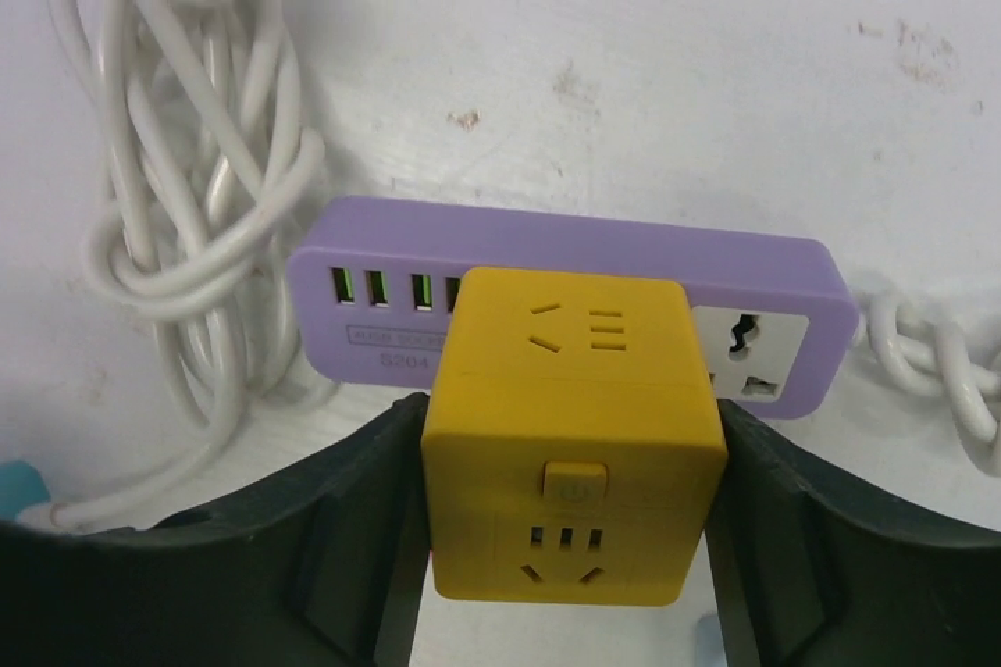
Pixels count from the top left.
In a camera coordinate system whose z axis points into the scene, would the purple power strip sit at a higher z than the yellow cube socket? Answer: yes
Sweeping the gripper from the image's right edge toward its left edge, which object does it meet first, the yellow cube socket or the purple power strip? Answer: the yellow cube socket
If the purple power strip gets picked up only if it is not closer to the camera than the yellow cube socket, does the purple power strip get picked up? Answer: yes
If a box is put right beside the purple power strip on its right-hand side in the picture, is it horizontally closer to the yellow cube socket than the purple power strip is? Answer: yes
